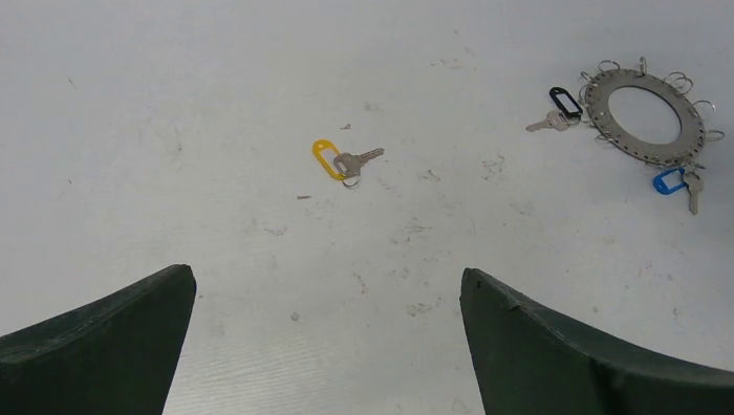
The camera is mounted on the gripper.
How far apart are the spot at (513, 228) and the spot at (307, 225) in real space, point to point? In mm, please. A rough figure will do. Digits only. Answer: 191
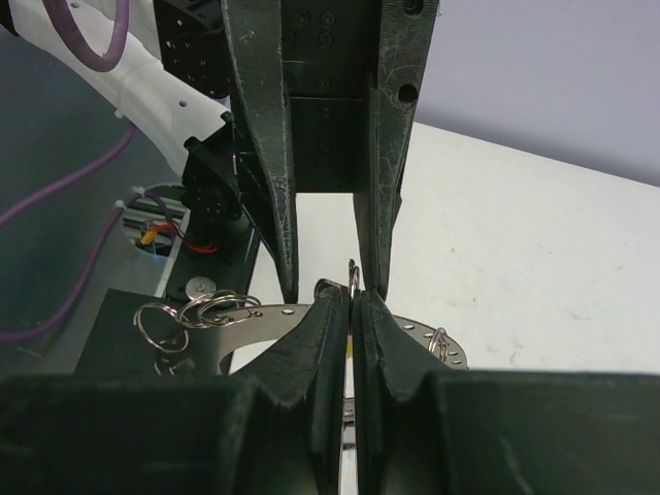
How far apart are the spot at (574, 272) and the spot at (289, 356) in real space, point to point? In mm, please. A rough figure will do. Digits only. Answer: 625
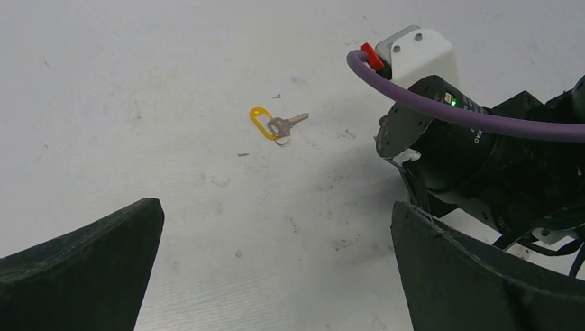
How far apart are the spot at (286, 114) and the spot at (197, 110) in real space, point to point? In mm, please. A rough figure will do. Digits only. Answer: 102
